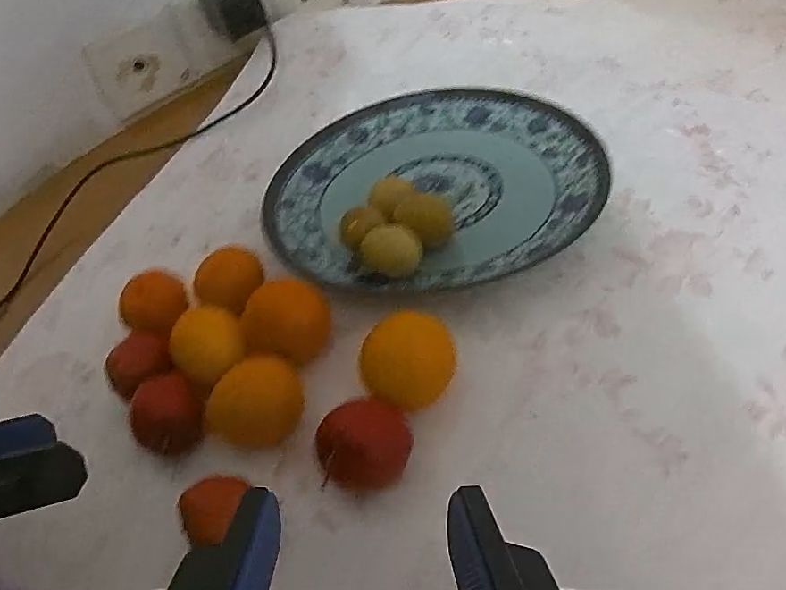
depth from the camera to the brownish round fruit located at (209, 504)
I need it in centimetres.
17.0 centimetres
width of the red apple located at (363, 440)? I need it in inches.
1.2 inches
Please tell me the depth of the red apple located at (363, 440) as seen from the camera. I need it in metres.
0.171 metres
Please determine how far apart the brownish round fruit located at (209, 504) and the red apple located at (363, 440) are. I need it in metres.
0.054 metres
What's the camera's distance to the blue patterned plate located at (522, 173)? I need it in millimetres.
265 millimetres
